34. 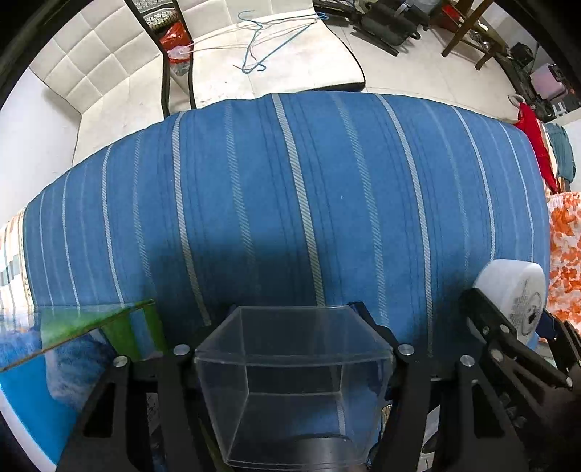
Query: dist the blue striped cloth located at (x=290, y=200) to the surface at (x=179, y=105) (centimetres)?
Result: 61
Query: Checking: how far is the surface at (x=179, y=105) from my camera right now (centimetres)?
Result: 48
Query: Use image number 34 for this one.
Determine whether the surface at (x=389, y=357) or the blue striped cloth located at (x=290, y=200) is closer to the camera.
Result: surface at (x=389, y=357)
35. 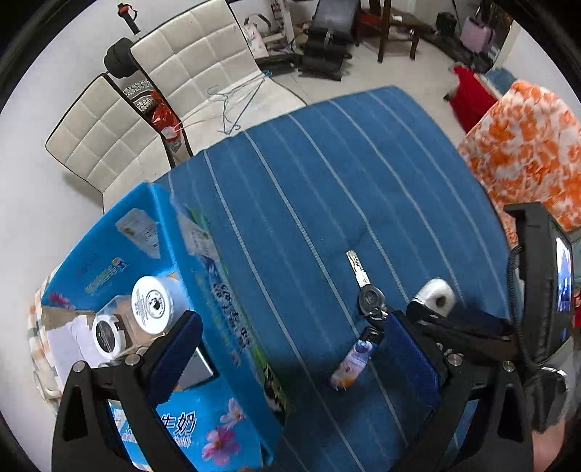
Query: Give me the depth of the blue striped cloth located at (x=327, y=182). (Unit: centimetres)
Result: 25
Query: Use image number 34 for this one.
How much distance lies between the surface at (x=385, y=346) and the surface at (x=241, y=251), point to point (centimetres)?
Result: 8
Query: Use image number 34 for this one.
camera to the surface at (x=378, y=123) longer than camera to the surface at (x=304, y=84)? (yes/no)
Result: No
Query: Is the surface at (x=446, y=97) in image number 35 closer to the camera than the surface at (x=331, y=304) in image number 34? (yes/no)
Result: No
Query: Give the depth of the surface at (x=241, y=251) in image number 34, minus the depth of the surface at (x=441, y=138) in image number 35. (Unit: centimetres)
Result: -13
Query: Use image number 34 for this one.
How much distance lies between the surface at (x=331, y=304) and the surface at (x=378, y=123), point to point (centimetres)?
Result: 11
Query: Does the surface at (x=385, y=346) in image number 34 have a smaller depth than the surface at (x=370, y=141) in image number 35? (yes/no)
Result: Yes
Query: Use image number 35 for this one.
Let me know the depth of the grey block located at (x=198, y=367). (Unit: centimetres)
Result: 19
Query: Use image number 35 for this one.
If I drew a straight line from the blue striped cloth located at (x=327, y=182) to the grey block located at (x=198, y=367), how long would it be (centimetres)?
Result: 25
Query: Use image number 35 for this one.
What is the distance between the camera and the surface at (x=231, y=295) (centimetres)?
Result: 22
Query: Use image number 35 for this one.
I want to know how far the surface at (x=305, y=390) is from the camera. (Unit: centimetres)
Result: 21
